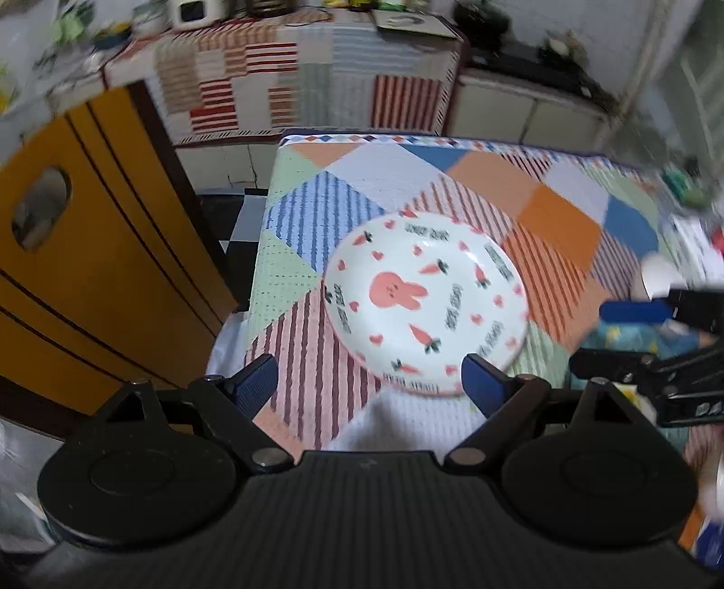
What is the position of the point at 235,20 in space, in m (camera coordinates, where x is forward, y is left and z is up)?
(0.954, 0.505, 1.003)

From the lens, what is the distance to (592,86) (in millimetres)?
1050

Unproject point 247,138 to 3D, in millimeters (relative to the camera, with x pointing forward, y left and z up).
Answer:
(1204, 469, 557)

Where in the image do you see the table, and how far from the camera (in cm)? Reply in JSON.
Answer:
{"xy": [561, 217], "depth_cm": 43.0}

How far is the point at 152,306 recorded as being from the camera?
1.285ft

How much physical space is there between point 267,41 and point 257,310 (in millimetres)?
1020

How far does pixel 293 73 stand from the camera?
1002 mm

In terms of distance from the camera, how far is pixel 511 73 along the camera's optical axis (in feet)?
3.463

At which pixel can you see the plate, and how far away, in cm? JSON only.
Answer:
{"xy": [425, 301], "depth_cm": 33.3}

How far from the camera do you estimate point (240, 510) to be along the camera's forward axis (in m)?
0.044

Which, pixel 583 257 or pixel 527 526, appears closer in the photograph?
pixel 527 526

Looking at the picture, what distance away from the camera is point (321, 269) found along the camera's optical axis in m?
0.355

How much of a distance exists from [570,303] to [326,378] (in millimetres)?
291

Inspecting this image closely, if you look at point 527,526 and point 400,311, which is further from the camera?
point 400,311

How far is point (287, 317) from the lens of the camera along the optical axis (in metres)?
0.321

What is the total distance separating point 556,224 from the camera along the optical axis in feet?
1.385

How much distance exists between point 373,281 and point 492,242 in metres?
0.136

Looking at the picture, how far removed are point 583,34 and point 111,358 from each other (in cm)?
206.6

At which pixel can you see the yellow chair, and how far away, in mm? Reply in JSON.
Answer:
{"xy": [91, 253], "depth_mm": 283}
